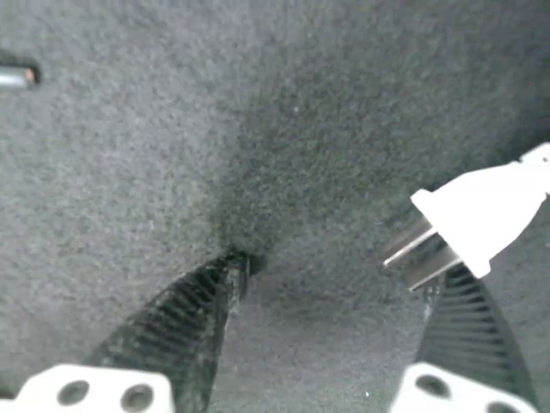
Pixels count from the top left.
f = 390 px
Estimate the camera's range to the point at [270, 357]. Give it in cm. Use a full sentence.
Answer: The camera is separated from the point at [270, 357] by 14.6 cm.
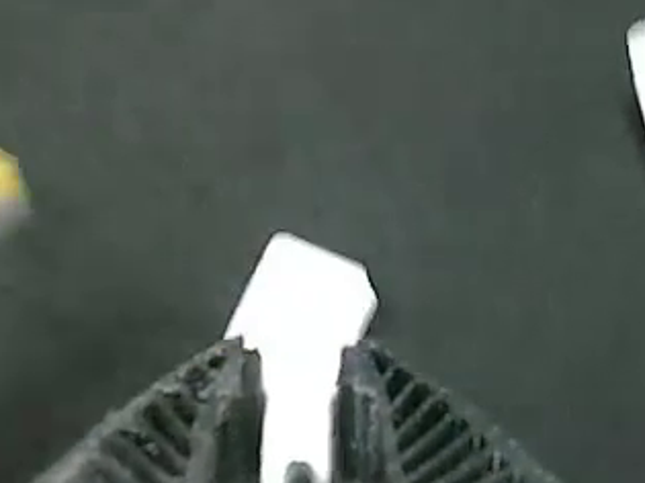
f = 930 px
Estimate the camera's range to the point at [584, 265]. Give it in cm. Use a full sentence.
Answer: The camera is separated from the point at [584, 265] by 29.4 cm.
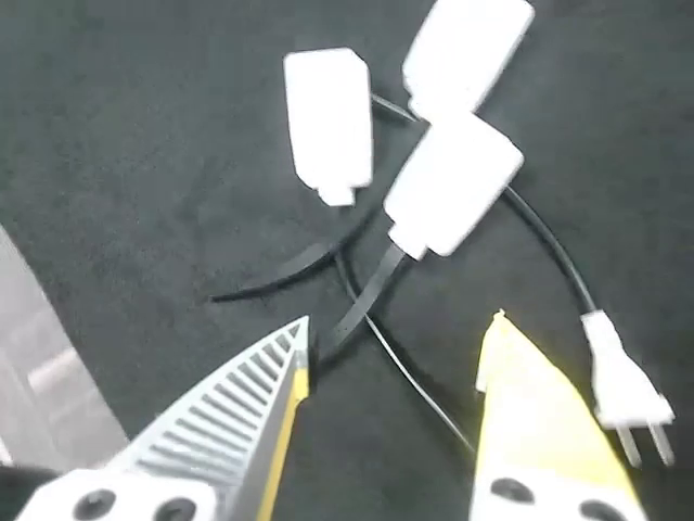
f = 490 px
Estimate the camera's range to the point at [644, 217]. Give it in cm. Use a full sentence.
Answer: The camera is separated from the point at [644, 217] by 19.5 cm.
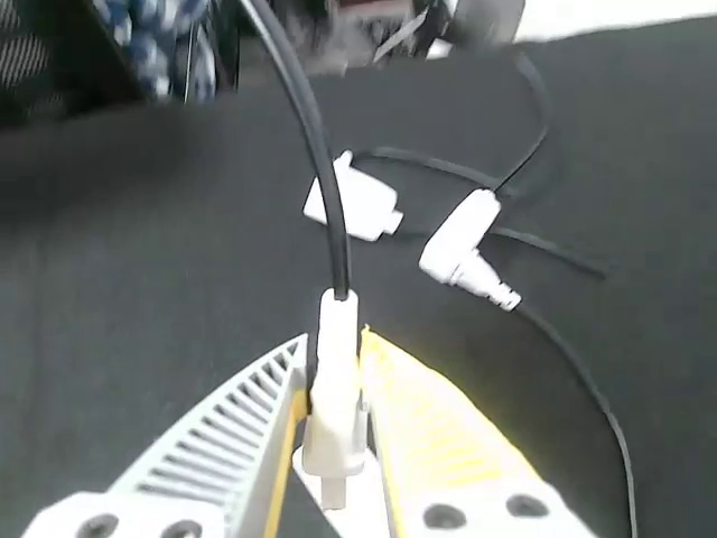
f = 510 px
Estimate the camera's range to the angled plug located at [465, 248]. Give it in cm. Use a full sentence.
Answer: The camera is separated from the angled plug located at [465, 248] by 27.8 cm.
